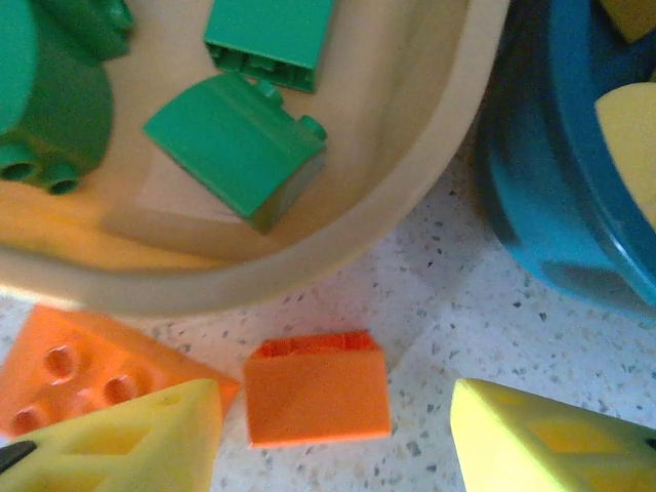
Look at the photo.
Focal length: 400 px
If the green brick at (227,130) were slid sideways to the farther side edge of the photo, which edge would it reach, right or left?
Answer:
right
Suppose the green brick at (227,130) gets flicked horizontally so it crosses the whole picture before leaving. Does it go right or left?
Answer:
right
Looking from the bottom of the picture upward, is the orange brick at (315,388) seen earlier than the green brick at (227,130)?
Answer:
yes
